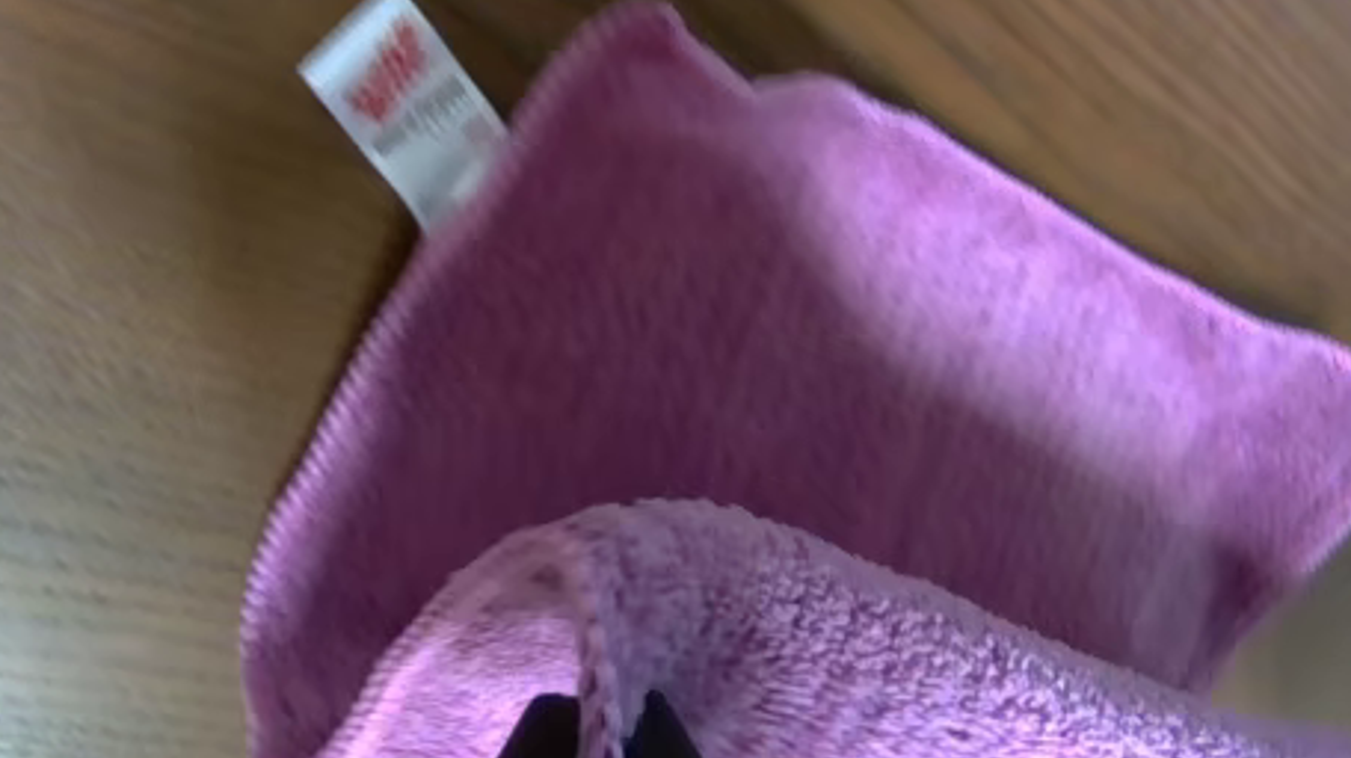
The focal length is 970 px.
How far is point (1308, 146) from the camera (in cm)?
27.6
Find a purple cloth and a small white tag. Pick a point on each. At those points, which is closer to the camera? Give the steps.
Purple cloth: pixel (754, 309), depth ≈ 19.3 cm
Small white tag: pixel (389, 84), depth ≈ 15.4 cm
Comparison: 15.4 < 19.3
Closer: small white tag
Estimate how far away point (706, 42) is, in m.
0.178
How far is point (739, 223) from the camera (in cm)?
18.6
